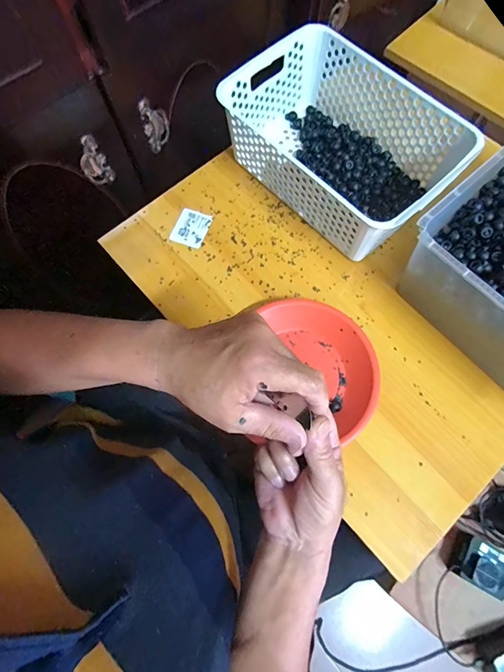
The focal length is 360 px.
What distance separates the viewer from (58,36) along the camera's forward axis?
0.40 meters

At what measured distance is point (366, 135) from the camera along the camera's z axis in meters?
0.57

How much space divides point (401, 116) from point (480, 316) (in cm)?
31.4

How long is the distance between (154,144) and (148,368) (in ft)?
1.53

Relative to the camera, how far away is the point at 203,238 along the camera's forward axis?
1.759 feet

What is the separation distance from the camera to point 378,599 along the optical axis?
2.735ft

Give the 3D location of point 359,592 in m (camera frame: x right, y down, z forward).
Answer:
(0.261, 0.624, 0.869)

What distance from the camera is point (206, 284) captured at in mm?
517

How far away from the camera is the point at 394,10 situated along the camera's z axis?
707 millimetres

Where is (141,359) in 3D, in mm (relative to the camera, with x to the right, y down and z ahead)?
(-87, 19, 282)

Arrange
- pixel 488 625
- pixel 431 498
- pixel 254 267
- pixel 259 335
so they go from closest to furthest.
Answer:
pixel 259 335
pixel 431 498
pixel 254 267
pixel 488 625

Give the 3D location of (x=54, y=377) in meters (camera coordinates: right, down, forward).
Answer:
(-0.171, 0.036, 0.309)

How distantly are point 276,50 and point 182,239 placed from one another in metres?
0.29

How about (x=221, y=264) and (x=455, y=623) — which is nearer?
(x=221, y=264)

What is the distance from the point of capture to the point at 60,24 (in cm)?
38.9

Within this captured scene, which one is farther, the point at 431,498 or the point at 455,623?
the point at 455,623

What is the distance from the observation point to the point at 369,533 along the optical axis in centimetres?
42.0

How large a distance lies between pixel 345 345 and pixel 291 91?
0.42m

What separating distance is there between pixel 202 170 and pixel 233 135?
0.283 ft

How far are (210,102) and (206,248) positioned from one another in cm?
26.9

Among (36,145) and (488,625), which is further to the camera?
(488,625)

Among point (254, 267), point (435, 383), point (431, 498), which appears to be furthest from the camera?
point (254, 267)

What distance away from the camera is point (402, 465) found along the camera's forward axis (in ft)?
1.43
